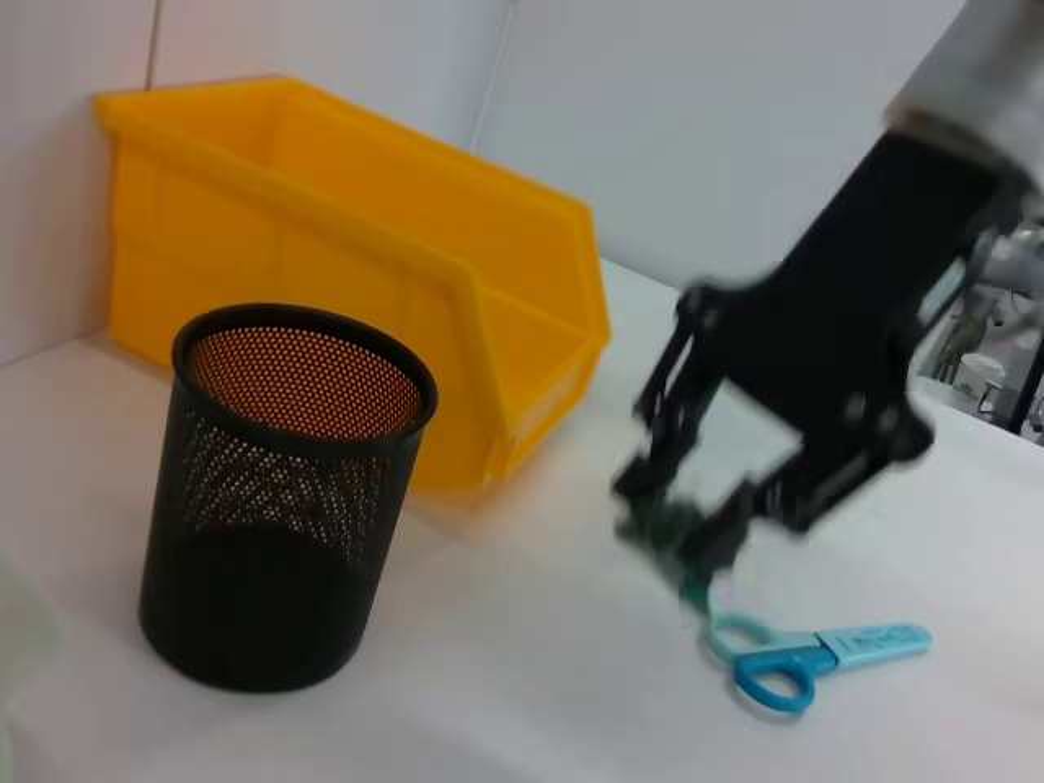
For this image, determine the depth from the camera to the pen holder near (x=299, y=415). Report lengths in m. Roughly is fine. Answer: ~0.36 m.
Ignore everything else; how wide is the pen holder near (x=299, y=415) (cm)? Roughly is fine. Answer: ~7 cm.
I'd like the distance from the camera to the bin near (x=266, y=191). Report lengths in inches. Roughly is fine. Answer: ~16 in.
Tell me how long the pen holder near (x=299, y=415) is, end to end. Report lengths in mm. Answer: ~128 mm.
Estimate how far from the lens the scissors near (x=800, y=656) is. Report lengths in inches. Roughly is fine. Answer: ~16 in.
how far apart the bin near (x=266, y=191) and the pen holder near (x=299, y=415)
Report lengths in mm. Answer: ~101 mm.
